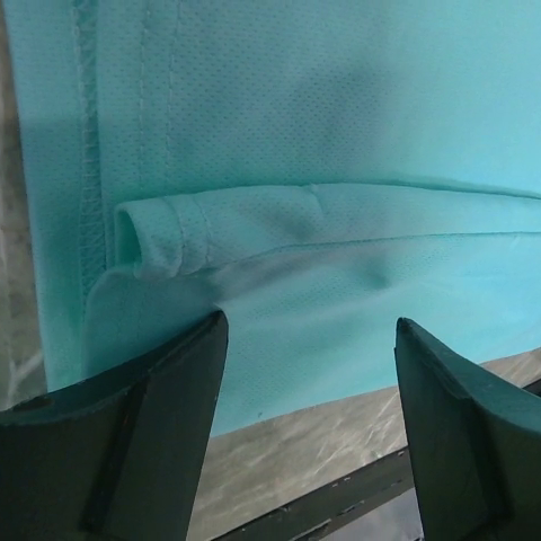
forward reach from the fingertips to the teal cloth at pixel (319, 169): 1.0 inches
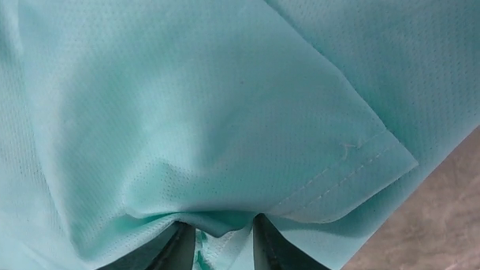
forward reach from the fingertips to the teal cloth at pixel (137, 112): 0.6 inches
